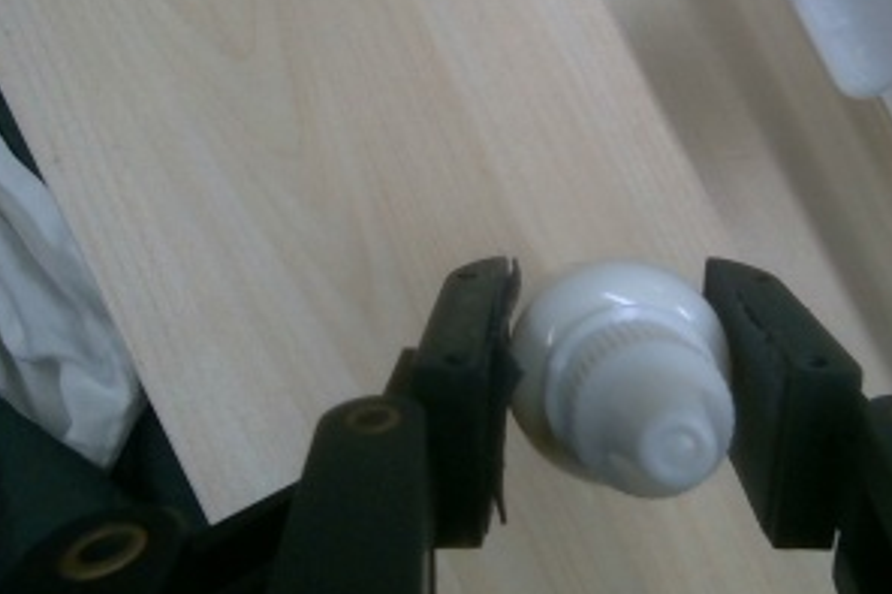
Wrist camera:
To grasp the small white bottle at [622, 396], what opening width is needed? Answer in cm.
3 cm

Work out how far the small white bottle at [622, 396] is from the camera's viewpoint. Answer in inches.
3 in

